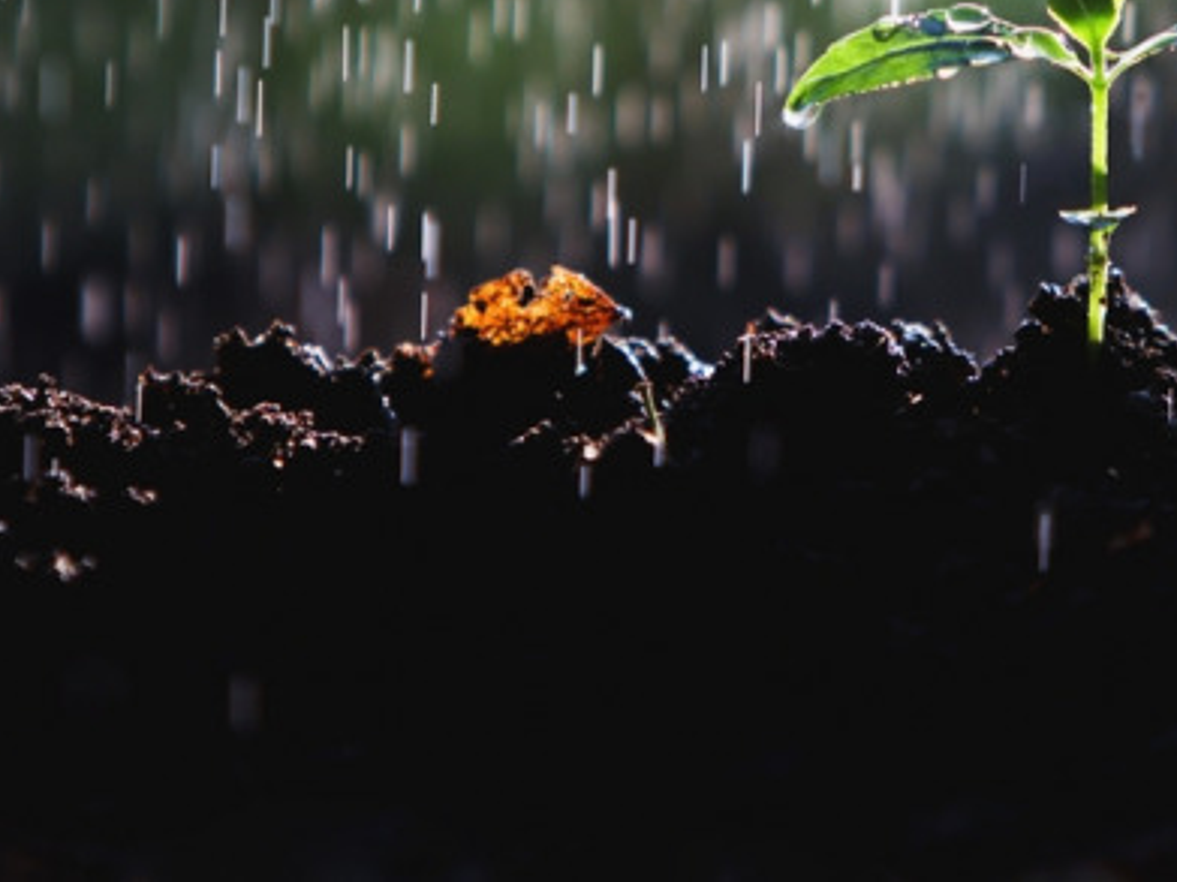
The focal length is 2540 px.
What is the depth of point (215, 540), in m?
0.31
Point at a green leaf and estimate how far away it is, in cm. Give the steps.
Pixel: (919, 55)
Edge pixels: (793, 85), (1046, 28)
Apparent size = √((1046 − 793)² + (85 − 28)²) = 259 px
True size ≈ 3.5 cm
Depth = focal length × true size / apparent size = 2540 × 3.5 / 259 = 34.3 cm
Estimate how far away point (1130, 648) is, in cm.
27.8
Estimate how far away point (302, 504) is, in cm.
31.8
